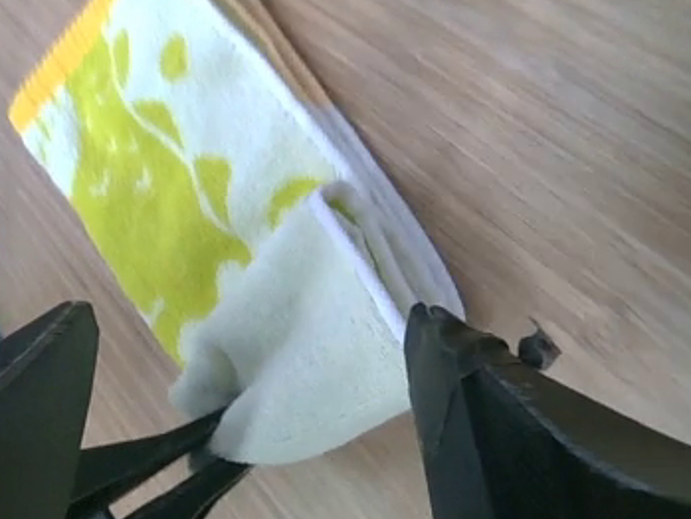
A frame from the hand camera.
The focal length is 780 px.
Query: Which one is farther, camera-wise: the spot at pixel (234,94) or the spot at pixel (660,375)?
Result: spot at pixel (234,94)
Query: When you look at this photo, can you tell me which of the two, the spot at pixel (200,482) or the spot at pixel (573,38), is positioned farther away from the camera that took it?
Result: spot at pixel (200,482)
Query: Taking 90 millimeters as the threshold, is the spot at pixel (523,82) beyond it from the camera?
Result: yep
